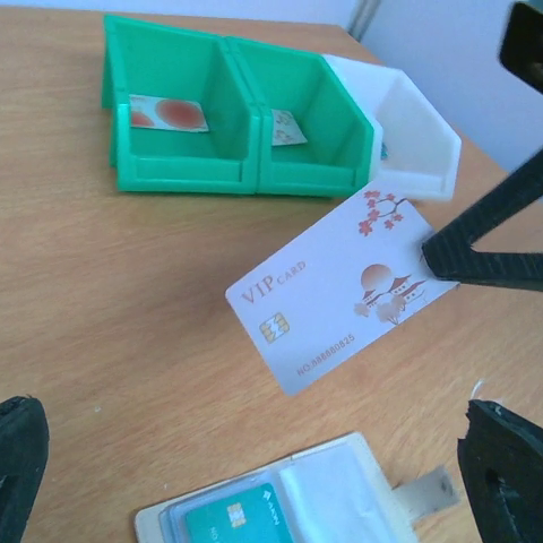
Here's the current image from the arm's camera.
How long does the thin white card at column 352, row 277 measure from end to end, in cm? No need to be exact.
Estimated 8 cm.
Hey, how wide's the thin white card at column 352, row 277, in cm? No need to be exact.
It measures about 5 cm.
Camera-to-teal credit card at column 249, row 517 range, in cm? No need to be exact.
Looks like 25 cm.
